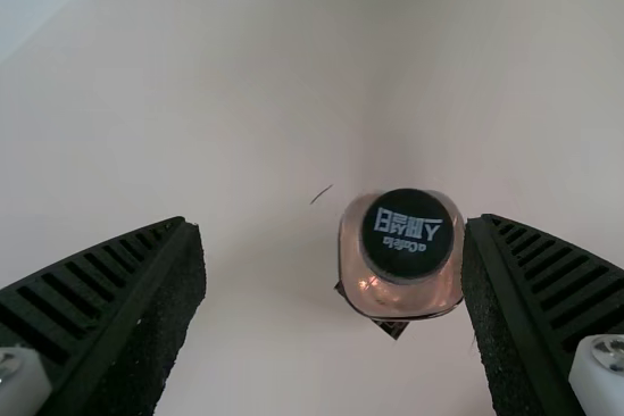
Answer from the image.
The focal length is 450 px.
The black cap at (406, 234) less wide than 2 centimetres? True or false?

False.

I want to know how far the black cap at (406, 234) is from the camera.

~18.5 centimetres.

